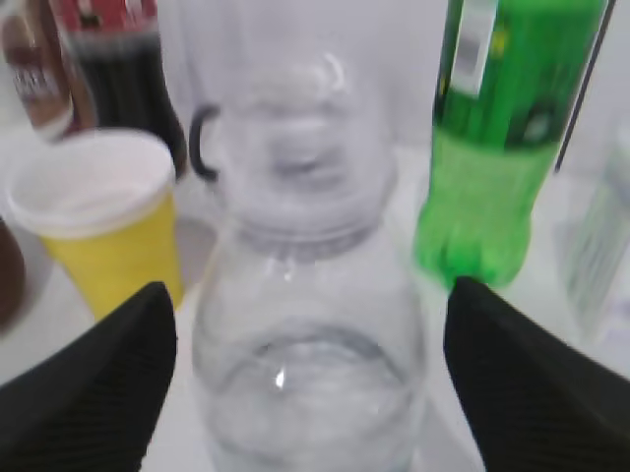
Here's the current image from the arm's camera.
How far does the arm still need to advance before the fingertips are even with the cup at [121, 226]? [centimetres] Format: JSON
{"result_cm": 7.1}

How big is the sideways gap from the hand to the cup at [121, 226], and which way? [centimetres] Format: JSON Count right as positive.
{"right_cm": -7.2}

